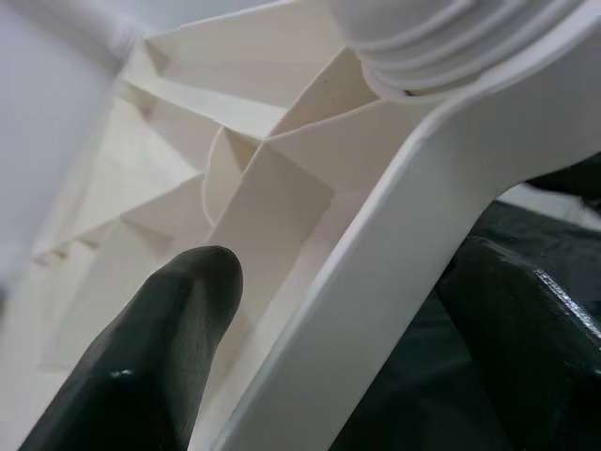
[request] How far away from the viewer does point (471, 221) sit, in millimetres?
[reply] Estimated at 85mm.
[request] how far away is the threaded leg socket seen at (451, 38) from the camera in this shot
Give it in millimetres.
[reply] Around 59mm.
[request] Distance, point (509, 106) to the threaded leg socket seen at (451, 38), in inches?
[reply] Straight line: 0.6in.
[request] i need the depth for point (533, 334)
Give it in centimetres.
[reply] Point (533, 334) sits about 6.4cm away.
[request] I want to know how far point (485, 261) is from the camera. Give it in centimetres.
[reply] About 7.6cm.
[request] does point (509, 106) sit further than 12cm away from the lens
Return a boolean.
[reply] False
